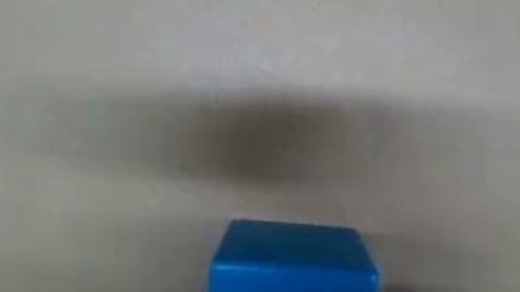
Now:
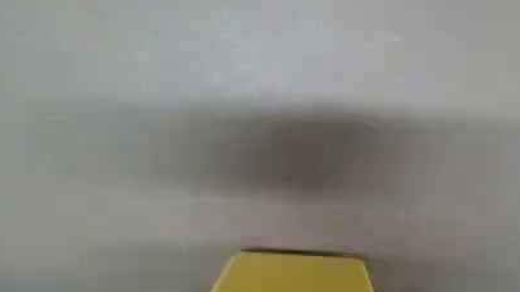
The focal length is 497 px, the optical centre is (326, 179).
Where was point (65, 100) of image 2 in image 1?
[481, 163]
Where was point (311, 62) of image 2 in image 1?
out of view
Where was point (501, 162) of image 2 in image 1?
out of view
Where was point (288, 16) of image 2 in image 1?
out of view
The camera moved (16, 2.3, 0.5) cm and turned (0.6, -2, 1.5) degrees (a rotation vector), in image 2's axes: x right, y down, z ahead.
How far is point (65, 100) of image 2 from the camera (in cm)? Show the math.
Same point in image 1: (481, 163)
Lens distortion: small
Corrected for the turn = (481, 163) rotated by (-0.6, 2, -1.5) degrees = (500, 164)
Disparity in x = 500 - 65 = 435 px
Pixels from centre = 500 - 326 = 174 px
Depth = (focal length · move right - pixels from centre · move ahead) / disparity = (497 · 16 - 174 · 0.5) / 435 = (7952 - 87) / 435 = 7865 / 435 = 18.1 cm
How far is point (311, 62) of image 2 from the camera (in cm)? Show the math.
Same point in image 1: out of view, so can't triangulate
Depth by eye ≈ 18.2 cm
